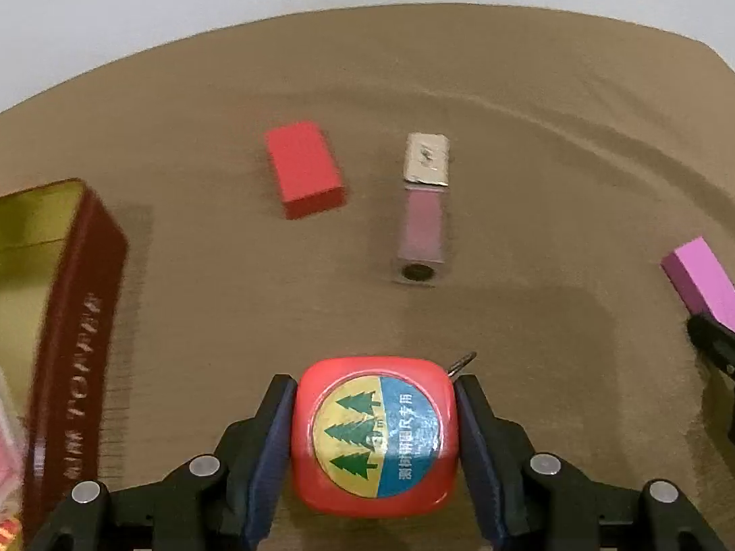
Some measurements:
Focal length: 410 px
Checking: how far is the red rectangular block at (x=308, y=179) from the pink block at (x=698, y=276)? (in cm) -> 18.9 centimeters
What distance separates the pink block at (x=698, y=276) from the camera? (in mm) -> 147 millimeters
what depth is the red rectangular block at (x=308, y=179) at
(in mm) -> 184 millimeters
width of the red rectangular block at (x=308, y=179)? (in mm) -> 28 millimeters
